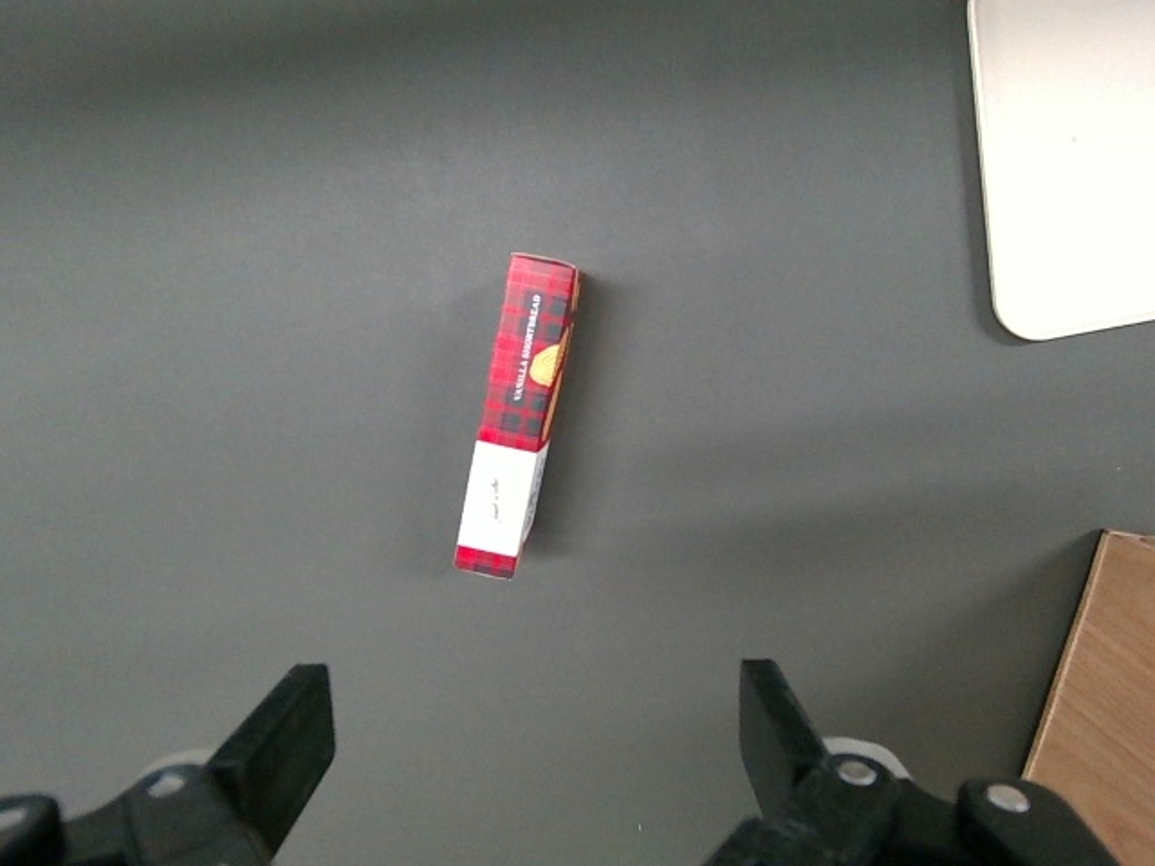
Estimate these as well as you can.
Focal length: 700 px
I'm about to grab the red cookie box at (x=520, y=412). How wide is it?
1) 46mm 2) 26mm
1

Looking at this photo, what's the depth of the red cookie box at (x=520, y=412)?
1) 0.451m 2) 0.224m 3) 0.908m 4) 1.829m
1

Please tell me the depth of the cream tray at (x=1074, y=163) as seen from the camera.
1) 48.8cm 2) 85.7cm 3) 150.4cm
1

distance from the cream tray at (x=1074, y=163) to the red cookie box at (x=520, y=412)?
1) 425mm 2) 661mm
1

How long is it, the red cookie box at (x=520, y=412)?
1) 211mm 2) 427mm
1

